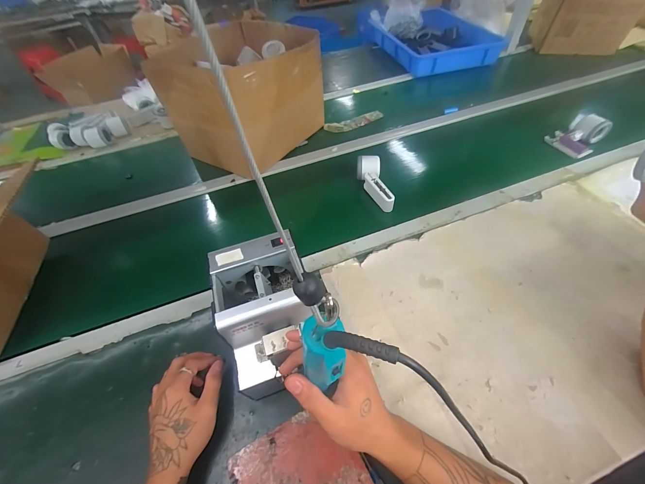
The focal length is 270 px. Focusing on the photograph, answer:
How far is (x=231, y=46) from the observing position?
819 mm

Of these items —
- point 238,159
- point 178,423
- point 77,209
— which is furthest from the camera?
point 77,209

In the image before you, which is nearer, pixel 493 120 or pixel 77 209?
pixel 77 209

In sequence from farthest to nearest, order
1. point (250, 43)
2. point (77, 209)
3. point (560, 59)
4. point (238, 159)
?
point (560, 59)
point (77, 209)
point (250, 43)
point (238, 159)

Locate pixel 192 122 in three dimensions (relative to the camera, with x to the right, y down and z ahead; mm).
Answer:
(-329, -302, 693)

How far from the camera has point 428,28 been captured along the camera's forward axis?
1.263 metres

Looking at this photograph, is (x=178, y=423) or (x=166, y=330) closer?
(x=178, y=423)

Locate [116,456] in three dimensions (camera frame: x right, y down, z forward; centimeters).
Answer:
(-28.0, 29.1, 37.2)

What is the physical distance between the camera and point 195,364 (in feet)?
1.314

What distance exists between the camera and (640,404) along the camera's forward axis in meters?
0.369

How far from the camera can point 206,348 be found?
452 mm

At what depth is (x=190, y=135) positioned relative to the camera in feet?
2.429

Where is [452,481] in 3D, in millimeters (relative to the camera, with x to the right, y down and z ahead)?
(132, 244, 279)

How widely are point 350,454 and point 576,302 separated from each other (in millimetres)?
450

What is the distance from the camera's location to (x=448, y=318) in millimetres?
461

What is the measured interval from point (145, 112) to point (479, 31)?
4.657 feet

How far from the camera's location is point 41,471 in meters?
0.364

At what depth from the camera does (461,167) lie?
1.606 metres

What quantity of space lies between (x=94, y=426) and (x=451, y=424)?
1.639ft

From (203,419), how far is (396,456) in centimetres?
23.8

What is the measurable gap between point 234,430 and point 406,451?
234 millimetres

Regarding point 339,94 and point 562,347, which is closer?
point 562,347

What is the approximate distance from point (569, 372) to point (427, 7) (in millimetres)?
1598
